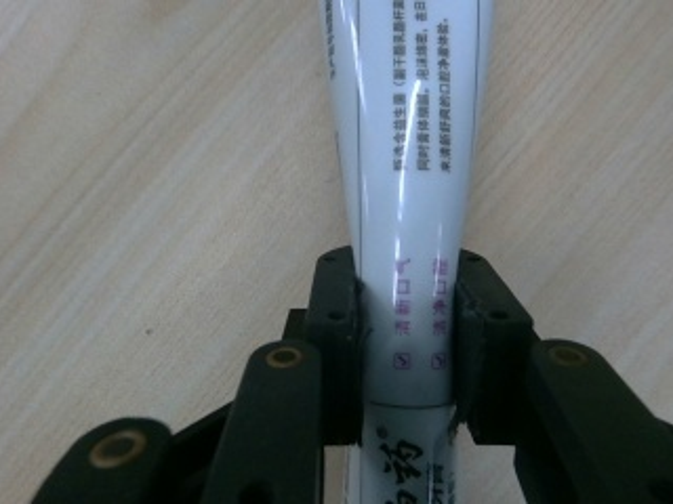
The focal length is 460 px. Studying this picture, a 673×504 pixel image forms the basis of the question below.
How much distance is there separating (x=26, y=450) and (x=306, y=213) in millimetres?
104

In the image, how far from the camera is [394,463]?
0.086 meters

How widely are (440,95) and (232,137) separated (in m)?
0.071

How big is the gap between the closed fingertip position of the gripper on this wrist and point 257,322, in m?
0.044

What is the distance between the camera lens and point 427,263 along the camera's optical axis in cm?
8.6

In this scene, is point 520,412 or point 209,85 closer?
point 520,412

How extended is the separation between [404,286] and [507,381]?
0.080 feet

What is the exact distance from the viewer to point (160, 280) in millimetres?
133

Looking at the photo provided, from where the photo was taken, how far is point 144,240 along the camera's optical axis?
0.134m

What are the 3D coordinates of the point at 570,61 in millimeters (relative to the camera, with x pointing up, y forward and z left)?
(55, 128, -68)

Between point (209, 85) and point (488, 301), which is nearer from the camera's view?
point (488, 301)

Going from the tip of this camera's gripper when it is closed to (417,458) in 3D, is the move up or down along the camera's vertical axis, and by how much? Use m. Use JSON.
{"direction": "down", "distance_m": 0.032}

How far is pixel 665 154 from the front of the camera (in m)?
0.125

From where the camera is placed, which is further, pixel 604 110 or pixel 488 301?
pixel 604 110

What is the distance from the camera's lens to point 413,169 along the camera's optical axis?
0.084 meters

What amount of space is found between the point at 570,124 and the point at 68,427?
0.168m

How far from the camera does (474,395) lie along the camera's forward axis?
0.075 metres

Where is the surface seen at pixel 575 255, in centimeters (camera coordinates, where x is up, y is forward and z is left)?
(-0.1, 12.6, -6.8)

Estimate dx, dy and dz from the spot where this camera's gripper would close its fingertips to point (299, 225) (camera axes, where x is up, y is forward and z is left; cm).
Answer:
(1.5, 1.9, 2.6)

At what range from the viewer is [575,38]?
0.128m

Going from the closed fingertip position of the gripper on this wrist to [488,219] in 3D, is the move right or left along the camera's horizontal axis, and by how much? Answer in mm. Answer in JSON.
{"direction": "right", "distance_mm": 28}

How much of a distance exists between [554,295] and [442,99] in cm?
7.2

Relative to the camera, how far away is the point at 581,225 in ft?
0.414

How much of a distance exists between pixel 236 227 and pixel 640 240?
0.115 meters

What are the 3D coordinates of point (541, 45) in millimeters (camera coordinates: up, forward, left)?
(60, 129, -60)
